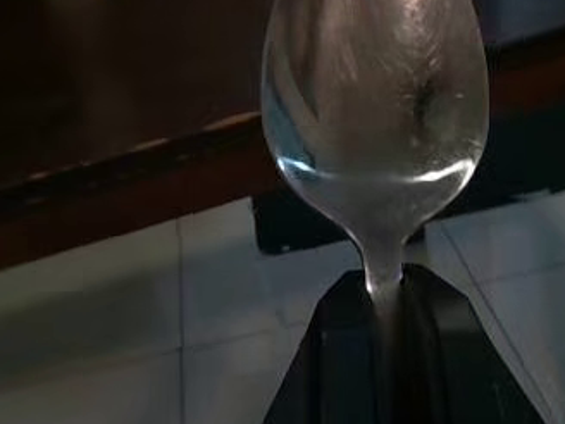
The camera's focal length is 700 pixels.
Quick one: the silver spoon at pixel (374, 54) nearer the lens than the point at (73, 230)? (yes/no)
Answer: Yes.
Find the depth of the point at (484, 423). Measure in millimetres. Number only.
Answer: 72
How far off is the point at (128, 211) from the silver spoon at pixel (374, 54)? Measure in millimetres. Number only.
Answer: 352
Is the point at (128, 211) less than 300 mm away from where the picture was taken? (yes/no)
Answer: No.
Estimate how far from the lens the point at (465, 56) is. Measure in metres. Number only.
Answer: 0.114
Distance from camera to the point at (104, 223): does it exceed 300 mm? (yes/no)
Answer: Yes.
